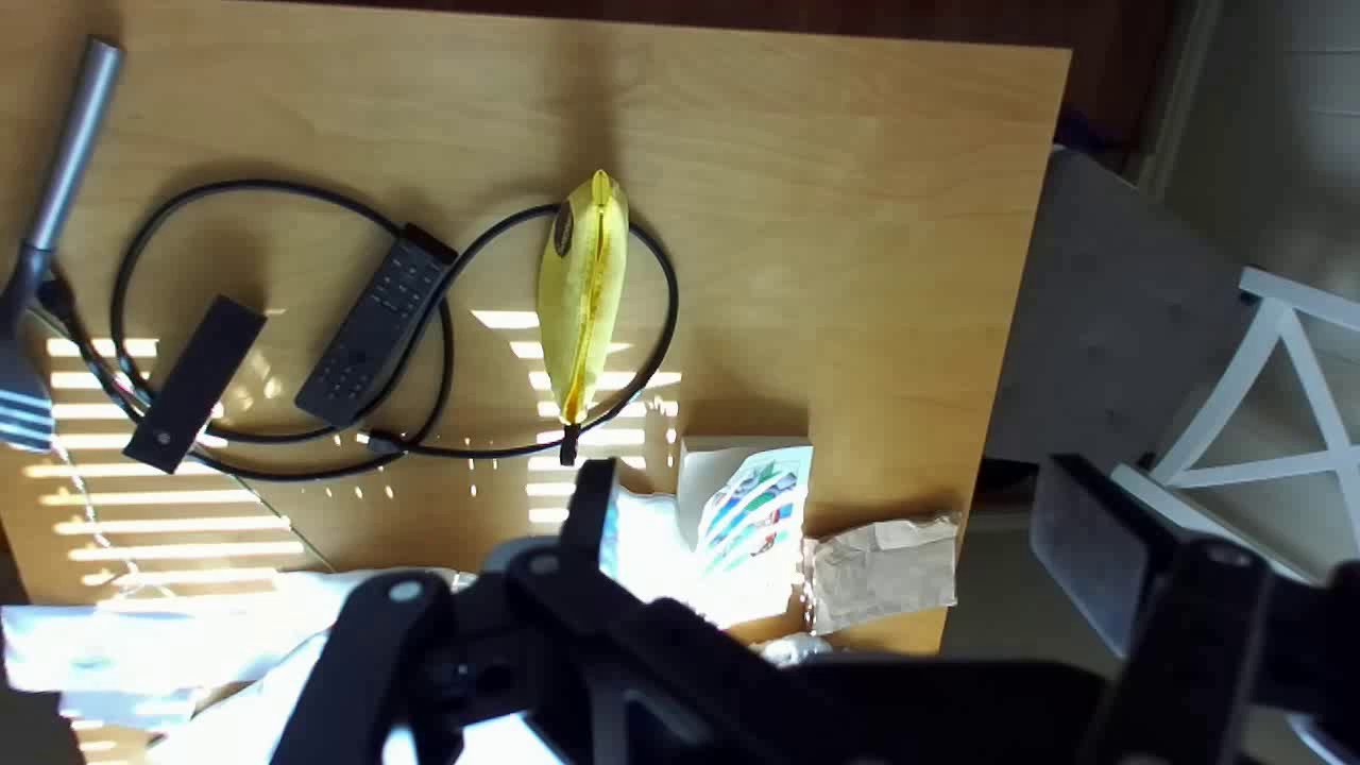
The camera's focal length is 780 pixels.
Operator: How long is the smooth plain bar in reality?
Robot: Approximately 14.1cm.
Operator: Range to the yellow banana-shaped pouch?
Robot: Approximately 60.3cm.
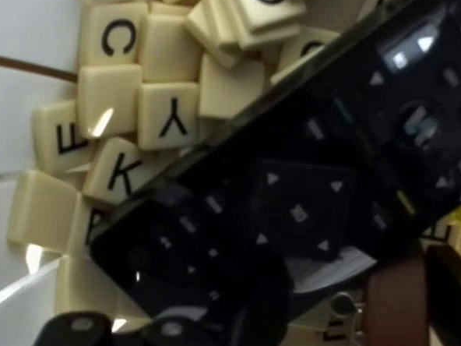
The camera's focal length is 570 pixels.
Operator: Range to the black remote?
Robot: Approximately 14.0cm.
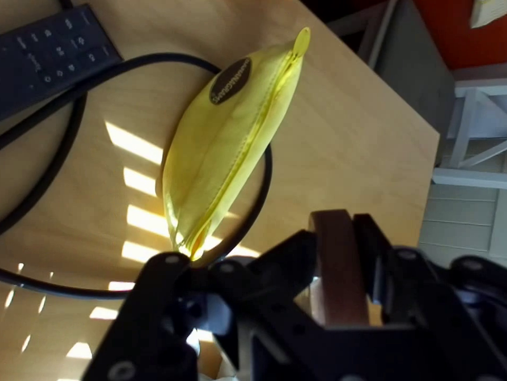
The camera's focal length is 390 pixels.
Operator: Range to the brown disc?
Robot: Approximately 14.6cm.
